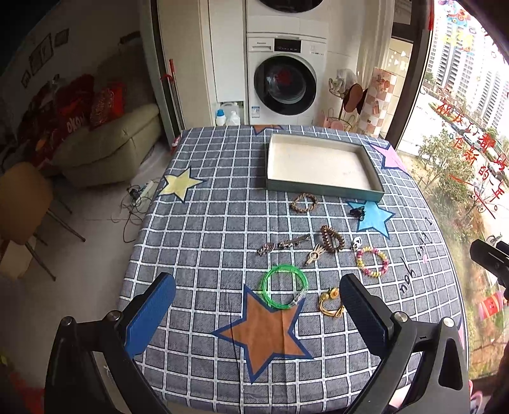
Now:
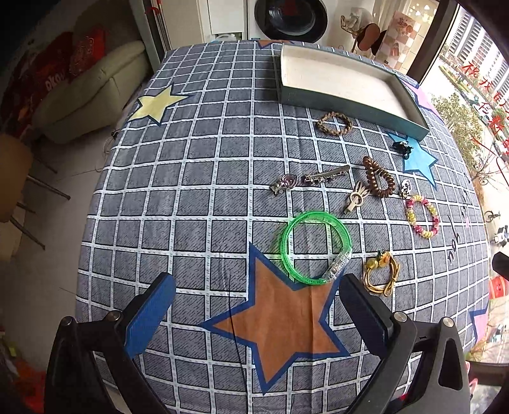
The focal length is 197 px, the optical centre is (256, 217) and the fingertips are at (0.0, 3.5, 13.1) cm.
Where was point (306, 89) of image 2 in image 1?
[284, 180]
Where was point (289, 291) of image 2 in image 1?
[268, 313]
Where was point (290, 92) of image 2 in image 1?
[273, 183]
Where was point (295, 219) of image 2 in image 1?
[272, 270]
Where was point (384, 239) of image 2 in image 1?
[335, 280]
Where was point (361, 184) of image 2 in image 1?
[319, 245]
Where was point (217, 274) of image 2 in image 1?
[224, 302]
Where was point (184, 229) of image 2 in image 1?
[204, 275]
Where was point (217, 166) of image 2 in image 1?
[224, 236]
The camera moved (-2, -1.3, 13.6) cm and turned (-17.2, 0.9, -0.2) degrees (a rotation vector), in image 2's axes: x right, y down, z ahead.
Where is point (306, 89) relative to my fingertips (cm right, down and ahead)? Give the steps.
Match in image 1: (284, 180)
Lens distortion: too large to triangulate
Depth ≈ 23.3 cm
Right of the camera ≈ 7.2 cm
Down from the camera ≈ -18.4 cm
Offset = (right, down, depth) - fingertips = (7.2, -18.4, 23.3) - (0.0, 3.5, 13.1) = (7.2, -21.9, 10.2) cm
Is that point where the fingertips would close? no
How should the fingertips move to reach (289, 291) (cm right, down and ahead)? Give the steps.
Match in image 1: (268, 313)
Lens distortion: too large to triangulate
Depth ≈ 18.4 cm
Right of the camera ≈ 3.3 cm
Down from the camera ≈ 7.3 cm
Offset = (right, down, depth) - fingertips = (3.3, 7.3, 18.4) - (0.0, 3.5, 13.1) = (3.3, 3.8, 5.3) cm
Is that point where the fingertips would close? no
